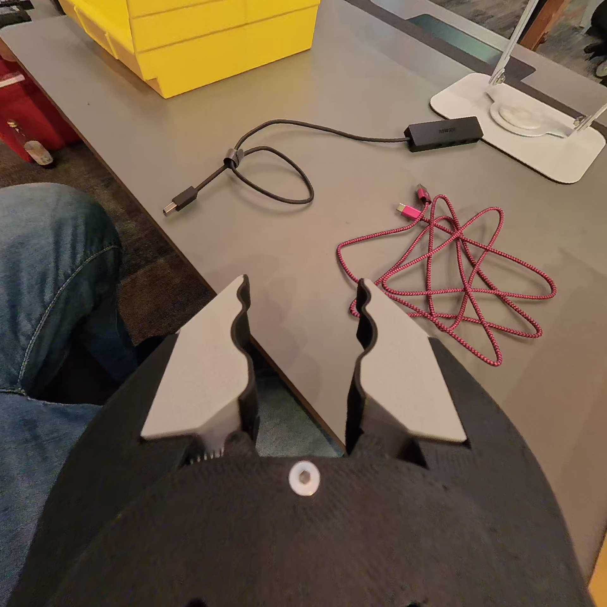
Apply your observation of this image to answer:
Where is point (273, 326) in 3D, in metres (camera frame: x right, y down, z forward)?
(-0.025, 0.019, 0.212)

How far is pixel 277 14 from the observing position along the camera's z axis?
34.2cm

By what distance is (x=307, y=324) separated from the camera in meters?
0.215

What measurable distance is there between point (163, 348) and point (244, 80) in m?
0.435

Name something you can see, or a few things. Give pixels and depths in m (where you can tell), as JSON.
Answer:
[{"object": "grey table", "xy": [295, 82], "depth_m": 0.374}, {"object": "plug", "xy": [180, 203], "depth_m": 0.241}, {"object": "pink braided USB cable", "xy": [460, 279]}, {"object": "black USB hub", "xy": [443, 133], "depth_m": 0.327}]

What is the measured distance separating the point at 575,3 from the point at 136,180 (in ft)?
16.180

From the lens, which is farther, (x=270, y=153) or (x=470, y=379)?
(x=270, y=153)

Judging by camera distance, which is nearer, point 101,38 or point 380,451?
point 380,451

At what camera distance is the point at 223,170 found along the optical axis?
0.267 m

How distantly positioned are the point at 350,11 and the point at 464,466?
2.474ft

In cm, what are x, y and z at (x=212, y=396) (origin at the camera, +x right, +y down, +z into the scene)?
(-2.5, 2.5, 6.9)

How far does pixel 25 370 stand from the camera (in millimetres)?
239

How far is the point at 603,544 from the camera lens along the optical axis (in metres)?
0.166

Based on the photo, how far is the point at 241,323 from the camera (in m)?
0.101

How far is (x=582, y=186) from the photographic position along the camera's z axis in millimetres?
327

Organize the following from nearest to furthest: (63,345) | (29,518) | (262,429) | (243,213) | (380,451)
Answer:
1. (380,451)
2. (29,518)
3. (243,213)
4. (63,345)
5. (262,429)

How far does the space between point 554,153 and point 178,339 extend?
1.675ft

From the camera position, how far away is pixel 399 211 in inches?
11.05
